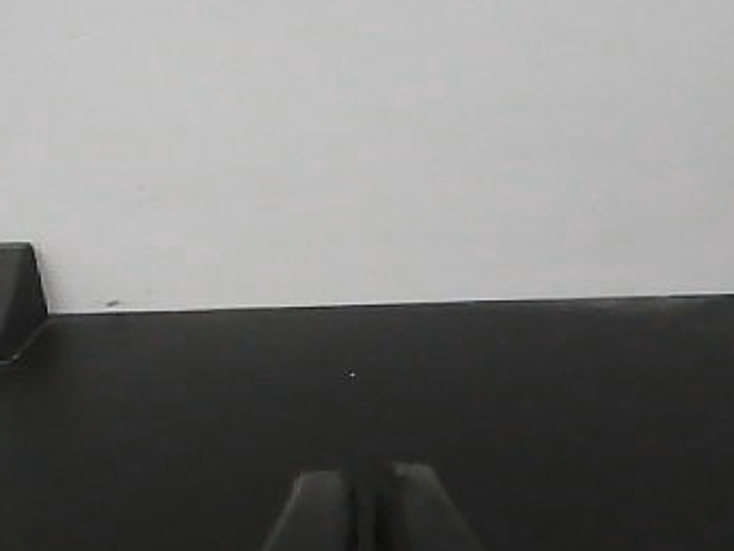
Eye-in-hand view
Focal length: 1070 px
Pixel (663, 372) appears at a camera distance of 757 millimetres.
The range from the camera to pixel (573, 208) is 862 millimetres.
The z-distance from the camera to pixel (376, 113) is 839 millimetres.
